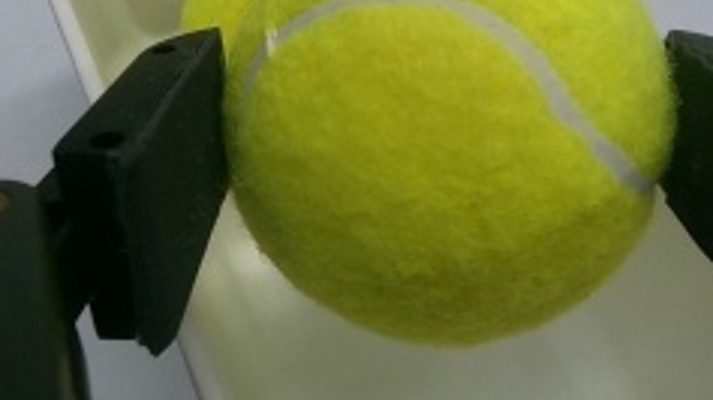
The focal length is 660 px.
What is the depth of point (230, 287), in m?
0.188
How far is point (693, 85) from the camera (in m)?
0.097
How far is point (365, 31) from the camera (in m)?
0.087
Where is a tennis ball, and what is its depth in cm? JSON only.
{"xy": [449, 100], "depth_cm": 8.6}
